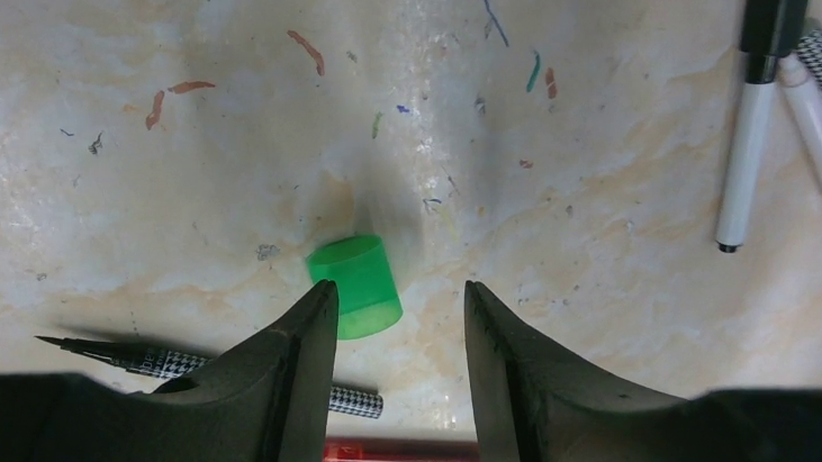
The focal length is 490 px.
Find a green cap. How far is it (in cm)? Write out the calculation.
Pixel: (351, 262)
Opposite edges: (341, 241), (368, 334)
Apparent size = √((368 - 341)² + (334 - 241)²) = 97 px
Actual size ≈ 3.3 cm
Distance from the camera = focal length × actual size / apparent size = 490 × 3.3 / 97 = 16.7 cm
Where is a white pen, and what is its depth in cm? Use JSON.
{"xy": [821, 138], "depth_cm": 18.6}
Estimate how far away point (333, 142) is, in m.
0.151
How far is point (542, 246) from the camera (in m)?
0.187
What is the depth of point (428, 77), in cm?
14.9
